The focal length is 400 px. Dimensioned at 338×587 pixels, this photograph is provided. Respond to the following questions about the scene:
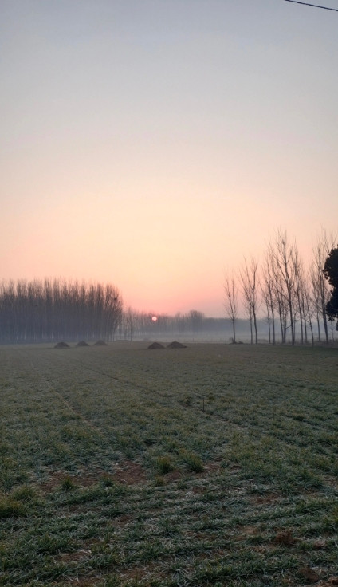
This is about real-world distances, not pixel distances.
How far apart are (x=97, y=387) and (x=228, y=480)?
10673 mm

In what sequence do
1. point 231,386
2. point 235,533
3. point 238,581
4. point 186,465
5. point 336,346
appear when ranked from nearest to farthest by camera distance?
point 238,581
point 235,533
point 186,465
point 231,386
point 336,346

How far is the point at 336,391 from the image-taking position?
12.8 metres

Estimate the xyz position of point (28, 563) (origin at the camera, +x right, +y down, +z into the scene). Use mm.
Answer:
(-1341, 2571, 3836)

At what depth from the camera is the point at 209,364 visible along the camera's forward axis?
23.8m

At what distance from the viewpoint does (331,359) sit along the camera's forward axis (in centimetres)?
2495

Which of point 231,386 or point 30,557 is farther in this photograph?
point 231,386

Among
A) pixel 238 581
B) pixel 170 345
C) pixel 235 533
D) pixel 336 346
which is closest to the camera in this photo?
pixel 238 581

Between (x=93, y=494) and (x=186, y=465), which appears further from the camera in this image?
(x=186, y=465)

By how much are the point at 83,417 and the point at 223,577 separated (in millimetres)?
7382

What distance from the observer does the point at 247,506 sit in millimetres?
4969

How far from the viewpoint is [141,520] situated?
465 cm

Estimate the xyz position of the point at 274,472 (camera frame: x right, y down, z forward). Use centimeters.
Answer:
(159, 269, 605)

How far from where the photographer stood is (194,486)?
573 centimetres

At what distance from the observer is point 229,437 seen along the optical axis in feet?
26.8

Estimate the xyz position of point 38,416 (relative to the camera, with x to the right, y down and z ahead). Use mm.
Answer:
(-3427, 3238, 10586)

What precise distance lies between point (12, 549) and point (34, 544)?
0.21 m

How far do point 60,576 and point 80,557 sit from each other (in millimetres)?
294

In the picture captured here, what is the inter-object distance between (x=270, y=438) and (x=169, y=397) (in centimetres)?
535

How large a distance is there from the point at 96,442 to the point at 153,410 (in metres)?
2.88

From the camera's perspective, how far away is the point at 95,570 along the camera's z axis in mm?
3721

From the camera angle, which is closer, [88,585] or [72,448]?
[88,585]

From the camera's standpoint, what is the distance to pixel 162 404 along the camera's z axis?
11.7 meters
